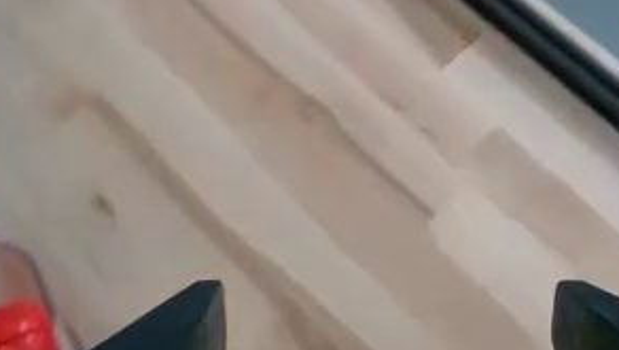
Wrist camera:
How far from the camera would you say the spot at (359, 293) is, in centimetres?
41.8 cm.
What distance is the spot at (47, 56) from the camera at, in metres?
0.497 m.
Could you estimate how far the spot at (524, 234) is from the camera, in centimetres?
42.4 cm.
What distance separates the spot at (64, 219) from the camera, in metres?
0.450 m.
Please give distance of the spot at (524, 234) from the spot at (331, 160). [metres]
0.131 m.
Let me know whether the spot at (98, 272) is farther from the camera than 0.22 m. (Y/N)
Y.
